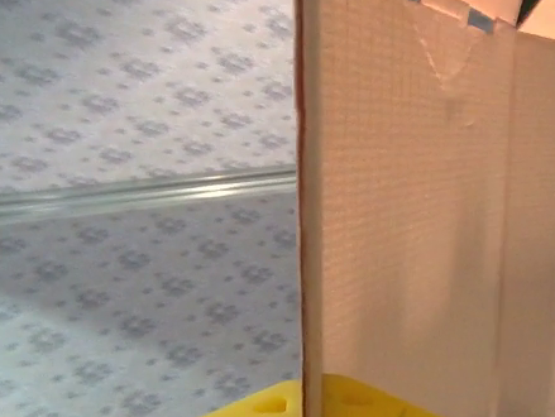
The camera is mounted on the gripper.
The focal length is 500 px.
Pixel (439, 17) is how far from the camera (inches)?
5.5 in
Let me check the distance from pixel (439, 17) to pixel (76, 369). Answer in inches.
28.1 in
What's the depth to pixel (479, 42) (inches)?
6.0 in
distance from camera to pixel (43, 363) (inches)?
27.7 in
